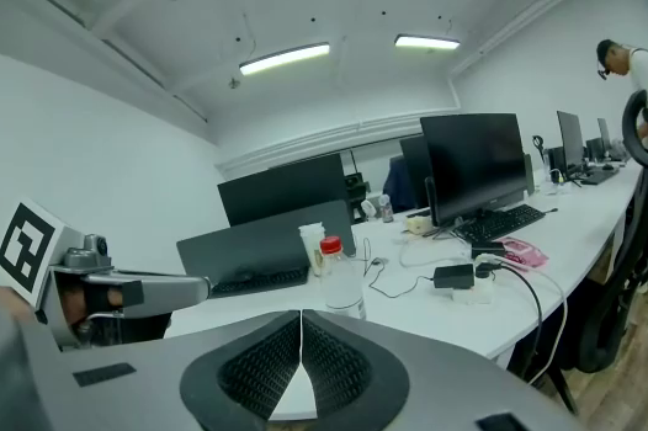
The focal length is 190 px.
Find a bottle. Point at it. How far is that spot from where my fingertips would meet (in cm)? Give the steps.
Where the fingertips would meet: pixel (293, 307), depth ≈ 10.7 cm
Bottle: pixel (340, 278), depth ≈ 26.7 cm
Forward = object depth - fingertip depth = 26.7 - 10.7 = 16.0 cm
Right of the fingertips ≈ 5.9 cm
Down from the fingertips ≈ 3.5 cm
Distance = √(forward² + right² + down²) = √(16.0² + 5.9² + 3.5²) = 17.4 cm
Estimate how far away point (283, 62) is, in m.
1.971
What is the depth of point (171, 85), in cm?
214.8
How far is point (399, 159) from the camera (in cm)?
134.5
